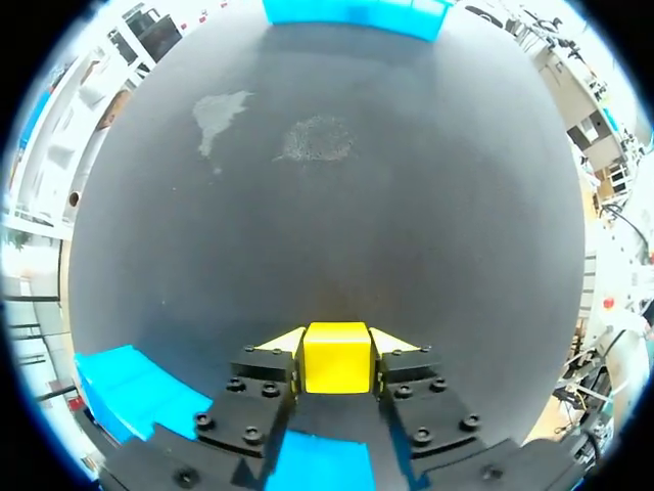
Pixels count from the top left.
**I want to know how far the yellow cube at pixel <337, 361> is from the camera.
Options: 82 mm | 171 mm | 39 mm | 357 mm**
82 mm

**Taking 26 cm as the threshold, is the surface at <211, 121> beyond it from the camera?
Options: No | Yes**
No

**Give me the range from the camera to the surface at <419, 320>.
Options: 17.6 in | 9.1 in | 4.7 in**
4.7 in

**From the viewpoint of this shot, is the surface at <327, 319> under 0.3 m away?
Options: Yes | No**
Yes

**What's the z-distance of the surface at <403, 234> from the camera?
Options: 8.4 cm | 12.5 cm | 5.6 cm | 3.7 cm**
12.5 cm

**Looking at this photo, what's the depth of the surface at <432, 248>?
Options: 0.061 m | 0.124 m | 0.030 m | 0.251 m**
0.124 m

